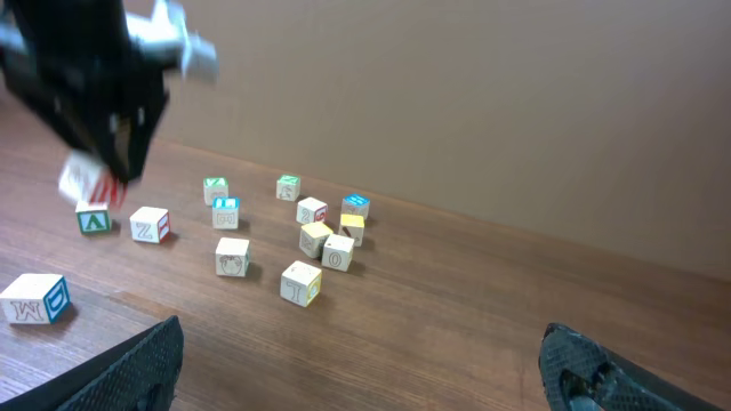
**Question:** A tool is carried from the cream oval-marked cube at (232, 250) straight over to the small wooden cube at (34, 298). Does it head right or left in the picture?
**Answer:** left

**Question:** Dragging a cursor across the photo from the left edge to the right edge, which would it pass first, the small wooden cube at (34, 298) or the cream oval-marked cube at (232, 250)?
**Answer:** the small wooden cube

